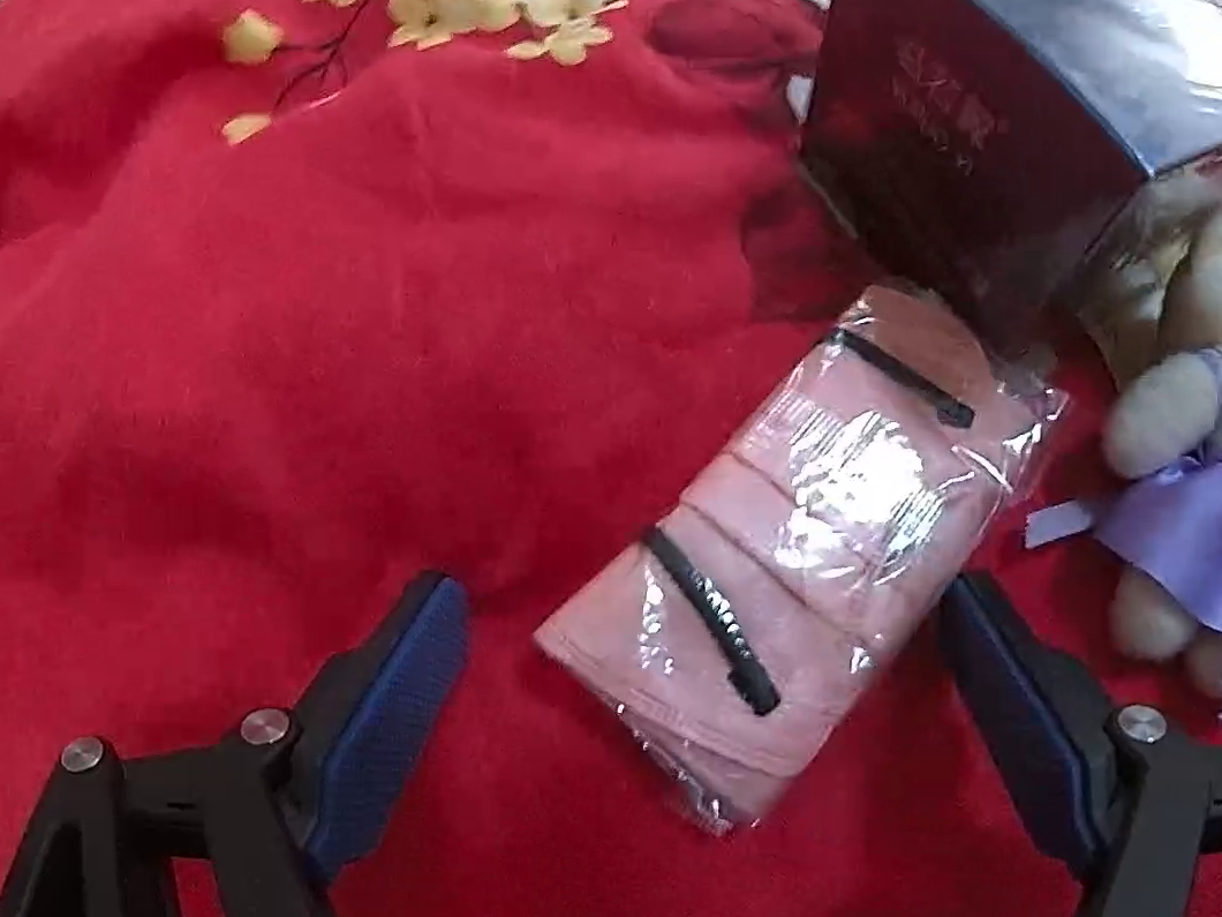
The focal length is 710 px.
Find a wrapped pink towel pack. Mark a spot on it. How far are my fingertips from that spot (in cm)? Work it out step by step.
Where the fingertips would meet: at (708, 573), depth: about 13.1 cm
Wrapped pink towel pack: at (792, 557), depth: about 10.7 cm
Forward = object depth - fingertip depth = 10.7 - 13.1 = -2.4 cm
Right of the fingertips: about 1.3 cm
Down from the fingertips: about -0.9 cm
Distance = sqrt(forward^2 + right^2 + down^2) = sqrt((-2.4)^2 + 1.3^2 + (-0.9)^2) = 2.9 cm
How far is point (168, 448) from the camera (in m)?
0.10
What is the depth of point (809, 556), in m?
0.11
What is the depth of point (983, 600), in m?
0.10
